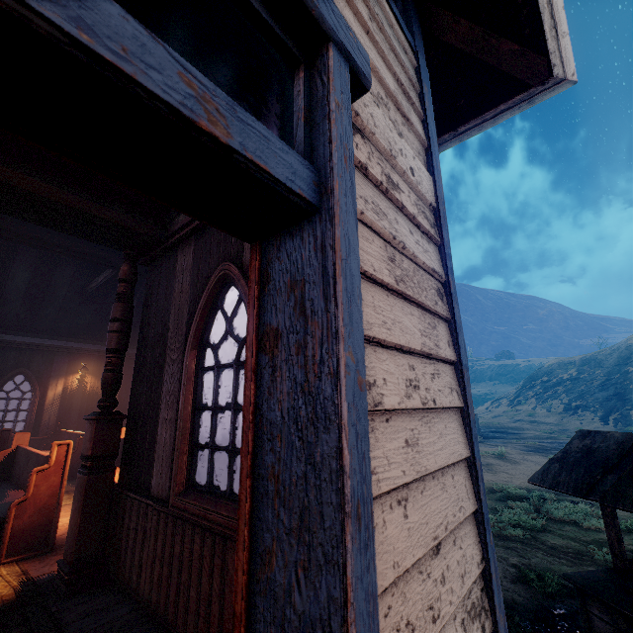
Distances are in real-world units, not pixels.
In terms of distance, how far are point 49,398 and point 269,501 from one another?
1403 cm

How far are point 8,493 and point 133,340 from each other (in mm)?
9137

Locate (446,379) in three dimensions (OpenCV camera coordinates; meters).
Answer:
(0.59, 0.28, 1.43)

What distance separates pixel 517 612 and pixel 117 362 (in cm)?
612

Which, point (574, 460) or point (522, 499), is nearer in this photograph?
point (574, 460)

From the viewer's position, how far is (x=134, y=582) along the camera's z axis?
3.08 metres

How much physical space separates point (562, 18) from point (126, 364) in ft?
49.2

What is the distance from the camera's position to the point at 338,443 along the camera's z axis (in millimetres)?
605

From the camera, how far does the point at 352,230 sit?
77cm

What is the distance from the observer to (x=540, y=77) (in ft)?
7.37

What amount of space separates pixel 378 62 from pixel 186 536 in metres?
3.58

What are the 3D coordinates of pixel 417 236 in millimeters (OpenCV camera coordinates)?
(480, -377, 1498)

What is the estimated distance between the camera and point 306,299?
29.1 inches

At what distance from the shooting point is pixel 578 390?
33281 millimetres

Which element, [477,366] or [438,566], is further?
[477,366]

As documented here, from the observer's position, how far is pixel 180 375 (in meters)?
3.38

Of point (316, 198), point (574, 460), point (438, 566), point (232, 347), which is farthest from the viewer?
point (232, 347)

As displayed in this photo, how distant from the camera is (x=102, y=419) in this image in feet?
11.7

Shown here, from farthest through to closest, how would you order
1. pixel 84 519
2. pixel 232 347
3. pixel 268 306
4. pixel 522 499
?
pixel 522 499 > pixel 232 347 > pixel 84 519 > pixel 268 306

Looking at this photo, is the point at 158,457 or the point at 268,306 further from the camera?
the point at 158,457

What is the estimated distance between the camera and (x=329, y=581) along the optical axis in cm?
56

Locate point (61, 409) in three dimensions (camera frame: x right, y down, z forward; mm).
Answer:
(-9015, 3308, 11203)

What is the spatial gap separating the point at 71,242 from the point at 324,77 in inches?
379
